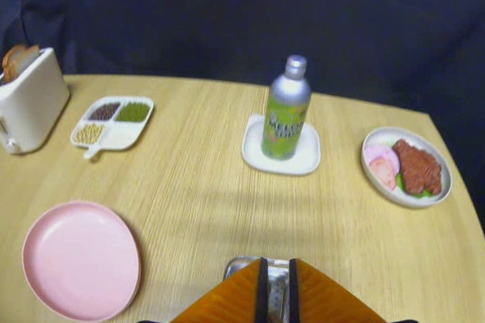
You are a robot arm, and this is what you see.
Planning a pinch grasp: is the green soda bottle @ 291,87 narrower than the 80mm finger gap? Yes
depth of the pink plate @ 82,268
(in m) 0.252m
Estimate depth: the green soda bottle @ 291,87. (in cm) 33.3cm
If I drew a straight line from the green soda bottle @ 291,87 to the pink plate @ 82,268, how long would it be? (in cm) 40.3cm
